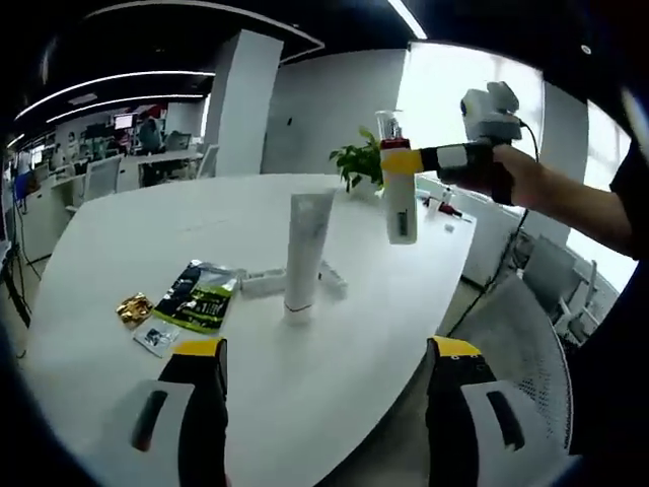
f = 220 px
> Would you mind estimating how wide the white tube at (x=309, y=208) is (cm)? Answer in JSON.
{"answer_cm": 4.1}
